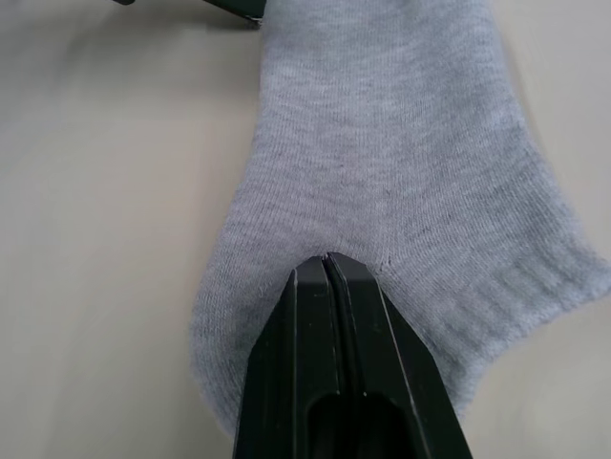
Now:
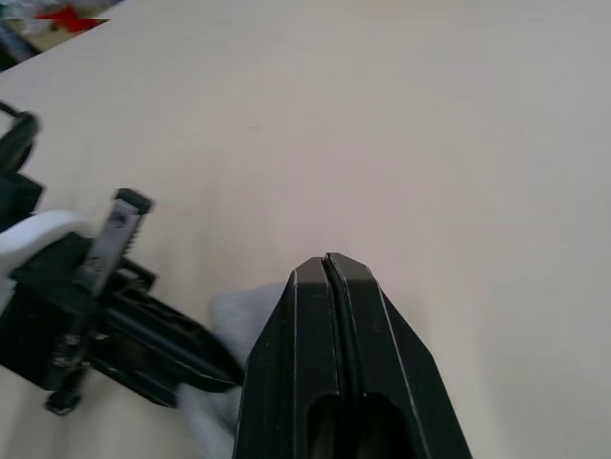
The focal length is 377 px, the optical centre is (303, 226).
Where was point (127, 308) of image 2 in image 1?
moved
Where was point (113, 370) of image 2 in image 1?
moved
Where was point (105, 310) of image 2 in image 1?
moved
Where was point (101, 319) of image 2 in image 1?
moved
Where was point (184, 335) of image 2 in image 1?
moved
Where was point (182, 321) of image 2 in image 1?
moved
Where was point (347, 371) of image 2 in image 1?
on the gripper
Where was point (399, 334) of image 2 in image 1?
on the gripper
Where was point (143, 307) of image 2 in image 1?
moved
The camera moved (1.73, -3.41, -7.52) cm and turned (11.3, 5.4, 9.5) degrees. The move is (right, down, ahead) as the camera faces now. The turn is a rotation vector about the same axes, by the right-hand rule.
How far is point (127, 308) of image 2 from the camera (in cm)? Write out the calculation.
Same point in image 1: it moved, so can't triangulate
Depth by eye ≈ 15.8 cm
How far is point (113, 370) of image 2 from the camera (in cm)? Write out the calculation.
Same point in image 1: it moved, so can't triangulate
Depth by eye ≈ 16.5 cm
